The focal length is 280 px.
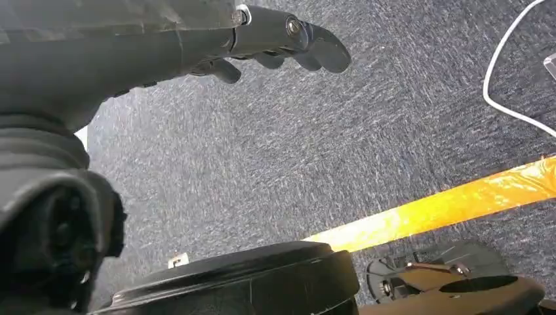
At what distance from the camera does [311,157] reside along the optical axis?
57.3 cm

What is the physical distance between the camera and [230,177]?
69.7cm

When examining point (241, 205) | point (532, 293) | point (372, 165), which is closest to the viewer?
point (532, 293)

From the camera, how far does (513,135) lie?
392mm

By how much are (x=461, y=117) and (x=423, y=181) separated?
114 mm

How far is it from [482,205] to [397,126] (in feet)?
0.57

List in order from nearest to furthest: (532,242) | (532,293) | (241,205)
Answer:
(532,293), (532,242), (241,205)

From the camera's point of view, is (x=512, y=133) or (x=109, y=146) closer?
(x=512, y=133)

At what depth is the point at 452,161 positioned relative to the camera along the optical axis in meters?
0.43

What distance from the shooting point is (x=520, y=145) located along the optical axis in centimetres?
38.6

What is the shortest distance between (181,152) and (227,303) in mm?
802

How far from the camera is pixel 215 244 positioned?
0.70 m

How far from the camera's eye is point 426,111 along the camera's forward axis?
46.3 centimetres

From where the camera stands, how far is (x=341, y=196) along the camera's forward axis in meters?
0.52

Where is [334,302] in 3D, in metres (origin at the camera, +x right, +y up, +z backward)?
(0.016, -0.045, -0.089)

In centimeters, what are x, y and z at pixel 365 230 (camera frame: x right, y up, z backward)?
(14.4, -12.5, -48.8)

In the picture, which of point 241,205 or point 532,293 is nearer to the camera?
point 532,293

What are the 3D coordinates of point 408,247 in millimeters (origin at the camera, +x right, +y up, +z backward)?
(200, -140, -445)

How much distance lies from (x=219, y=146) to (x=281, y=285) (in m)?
0.68

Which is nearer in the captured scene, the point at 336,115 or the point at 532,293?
the point at 532,293

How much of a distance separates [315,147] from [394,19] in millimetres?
281

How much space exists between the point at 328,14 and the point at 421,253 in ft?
1.66

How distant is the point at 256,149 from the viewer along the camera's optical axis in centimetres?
66.1
